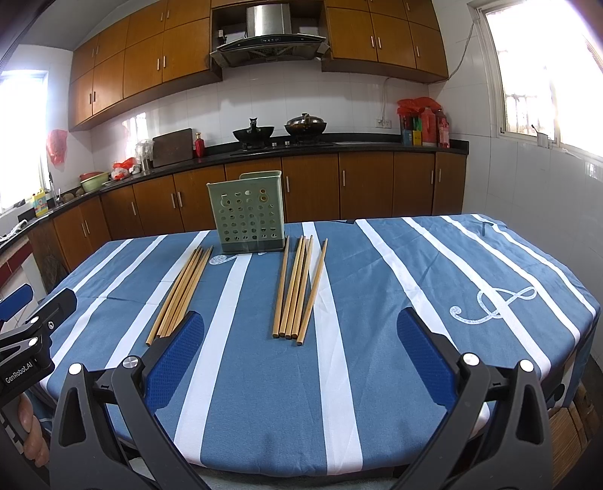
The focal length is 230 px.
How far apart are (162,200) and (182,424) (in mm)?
1655

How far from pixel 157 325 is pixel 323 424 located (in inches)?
9.51

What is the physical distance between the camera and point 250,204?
403mm

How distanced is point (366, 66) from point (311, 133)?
82.8 centimetres

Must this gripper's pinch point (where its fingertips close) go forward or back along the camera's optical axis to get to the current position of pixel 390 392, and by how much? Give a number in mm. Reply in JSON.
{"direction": "forward", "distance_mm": 44}

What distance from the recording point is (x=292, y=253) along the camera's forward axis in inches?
16.89

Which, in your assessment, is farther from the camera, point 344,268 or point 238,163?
point 238,163

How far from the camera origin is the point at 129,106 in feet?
4.734

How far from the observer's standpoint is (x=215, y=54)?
3.915ft

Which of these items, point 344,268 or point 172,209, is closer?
point 344,268

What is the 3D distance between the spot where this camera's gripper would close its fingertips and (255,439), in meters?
0.132

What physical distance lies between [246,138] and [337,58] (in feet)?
3.107

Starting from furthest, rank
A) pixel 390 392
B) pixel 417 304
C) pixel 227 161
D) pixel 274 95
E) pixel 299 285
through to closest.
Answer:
pixel 274 95 > pixel 227 161 > pixel 299 285 > pixel 417 304 > pixel 390 392

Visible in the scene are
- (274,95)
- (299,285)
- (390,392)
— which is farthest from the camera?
(274,95)

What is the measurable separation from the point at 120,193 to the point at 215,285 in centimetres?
168.7

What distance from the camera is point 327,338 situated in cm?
24.5

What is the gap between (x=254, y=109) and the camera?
5.764ft

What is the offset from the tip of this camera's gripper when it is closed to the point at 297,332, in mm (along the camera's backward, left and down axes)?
(-119, 6, 62)

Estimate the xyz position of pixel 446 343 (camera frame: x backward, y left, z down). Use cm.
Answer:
(-7.2, -5.7, 3.9)

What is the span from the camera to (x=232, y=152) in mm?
1657

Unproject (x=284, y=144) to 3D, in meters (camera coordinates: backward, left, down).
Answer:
(-1.594, 0.122, -0.730)

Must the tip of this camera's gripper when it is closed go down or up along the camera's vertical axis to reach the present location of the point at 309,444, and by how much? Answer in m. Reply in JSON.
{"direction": "down", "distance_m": 0.124}

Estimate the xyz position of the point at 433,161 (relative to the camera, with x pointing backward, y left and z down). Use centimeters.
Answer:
(-151.7, -102.2, -64.3)

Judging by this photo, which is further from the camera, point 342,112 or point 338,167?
point 342,112

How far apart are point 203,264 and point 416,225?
49.1 cm

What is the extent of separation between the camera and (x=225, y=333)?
25.7 cm

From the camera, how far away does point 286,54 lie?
1.431 m
